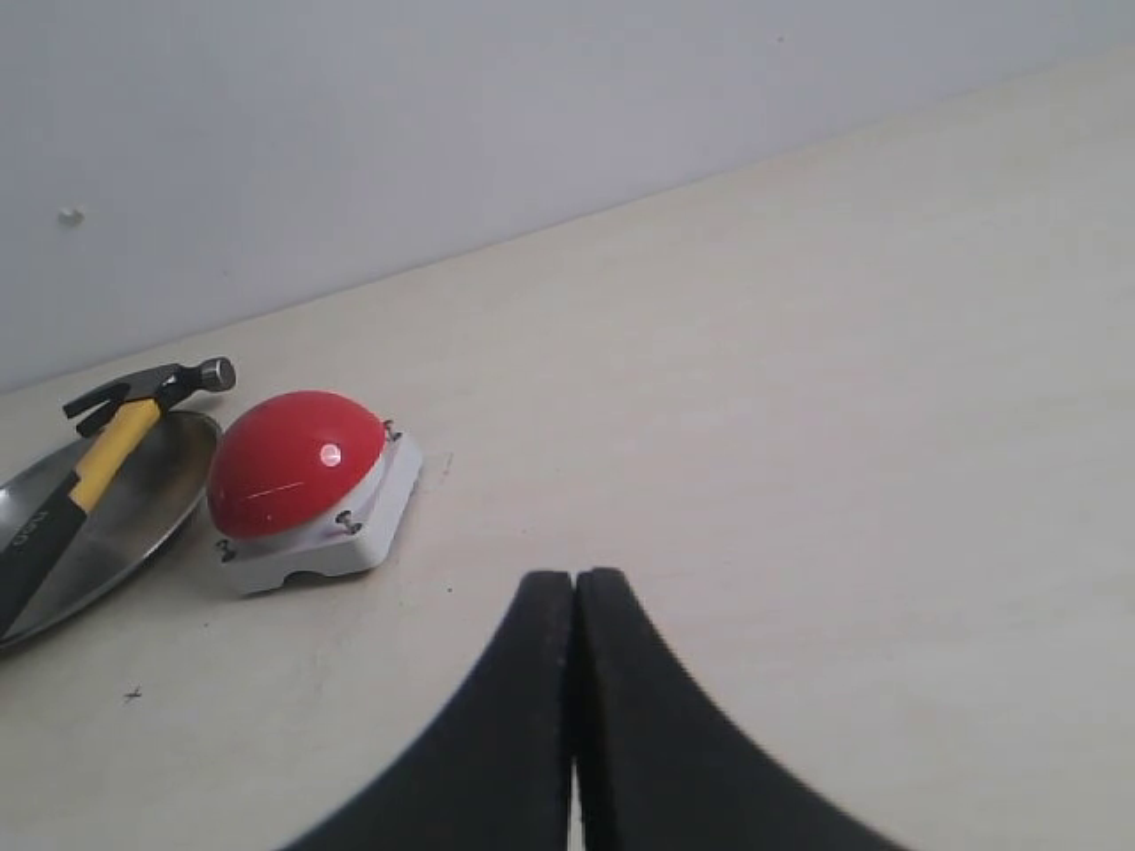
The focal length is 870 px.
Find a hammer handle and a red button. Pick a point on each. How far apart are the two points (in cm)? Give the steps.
Hammer handle: at (29, 557), depth ≈ 44.9 cm
Red button: at (293, 456), depth ≈ 42.0 cm
Gap in the image plane ≈ 15.2 cm
Depth gap = 44.9 − 42.0 = 2.9 cm
Total distance = √(gap in the image plane² + depth gap²) = √(15.2² + 2.9²) = 15.5 cm
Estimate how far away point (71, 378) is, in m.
0.793
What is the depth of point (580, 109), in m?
0.644
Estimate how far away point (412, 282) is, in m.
0.707
